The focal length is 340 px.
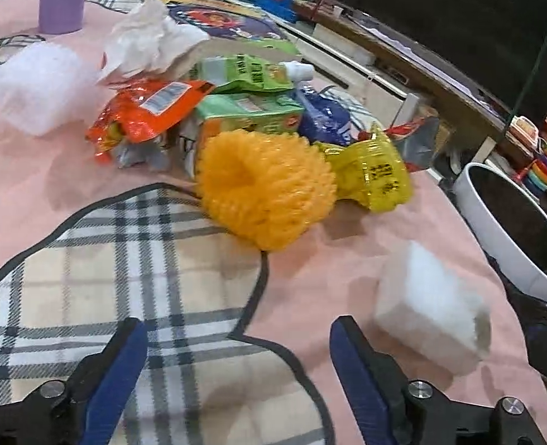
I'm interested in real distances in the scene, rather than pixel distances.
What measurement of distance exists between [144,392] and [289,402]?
0.206 feet

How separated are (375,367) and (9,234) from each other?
0.176 meters

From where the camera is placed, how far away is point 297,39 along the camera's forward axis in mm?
1486

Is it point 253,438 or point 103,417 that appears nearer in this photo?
point 103,417

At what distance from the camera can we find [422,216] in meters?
0.284

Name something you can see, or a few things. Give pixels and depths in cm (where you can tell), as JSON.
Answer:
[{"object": "plaid mat", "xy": [163, 358], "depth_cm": 13.0}, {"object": "white foam block", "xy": [431, 314], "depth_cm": 15.9}, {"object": "yellow wrapper", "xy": [375, 171], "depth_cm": 22.3}, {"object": "white foam net", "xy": [43, 87]}, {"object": "orange foam fruit net", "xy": [266, 191]}, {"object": "orange snack bag", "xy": [146, 110], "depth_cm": 17.0}]

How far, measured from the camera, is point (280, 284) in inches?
7.19

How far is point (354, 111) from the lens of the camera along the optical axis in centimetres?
39.4

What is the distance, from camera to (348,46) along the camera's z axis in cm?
138.5

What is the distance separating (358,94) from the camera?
1402 mm

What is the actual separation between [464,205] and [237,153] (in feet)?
0.871

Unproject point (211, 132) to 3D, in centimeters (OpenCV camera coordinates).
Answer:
(-3.6, -5.4, 19.9)

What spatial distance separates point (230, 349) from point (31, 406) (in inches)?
3.80

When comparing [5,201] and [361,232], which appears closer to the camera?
[5,201]

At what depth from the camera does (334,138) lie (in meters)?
0.264

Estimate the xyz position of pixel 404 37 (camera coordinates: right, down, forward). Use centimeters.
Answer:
(61.6, -83.7, 133.0)

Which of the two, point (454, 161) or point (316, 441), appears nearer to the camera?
point (316, 441)

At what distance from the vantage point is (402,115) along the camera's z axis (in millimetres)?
1322
